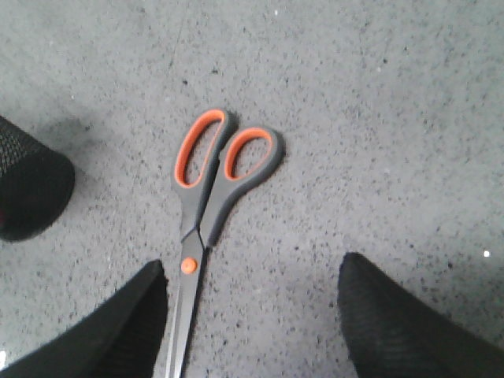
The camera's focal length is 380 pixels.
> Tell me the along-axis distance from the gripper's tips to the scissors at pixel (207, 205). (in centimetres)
approximately 13.8 centimetres
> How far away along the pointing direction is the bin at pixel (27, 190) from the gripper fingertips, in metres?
approximately 0.171 metres
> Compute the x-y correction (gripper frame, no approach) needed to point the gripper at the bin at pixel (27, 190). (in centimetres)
16.6 centimetres to the left / 3.7 centimetres down
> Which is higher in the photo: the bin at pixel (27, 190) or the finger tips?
the bin at pixel (27, 190)
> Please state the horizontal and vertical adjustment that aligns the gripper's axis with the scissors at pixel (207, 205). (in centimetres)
3.0 centimetres to the left / 3.5 centimetres down
